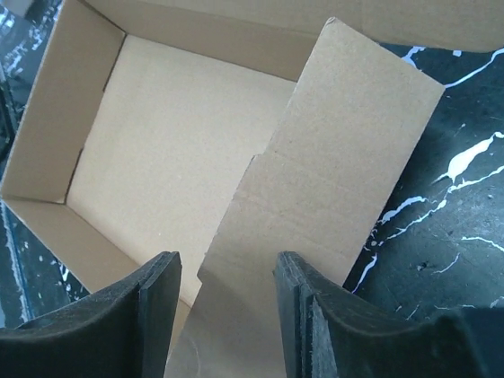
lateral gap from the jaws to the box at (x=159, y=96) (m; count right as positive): -0.066
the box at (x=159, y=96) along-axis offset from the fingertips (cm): 20.8
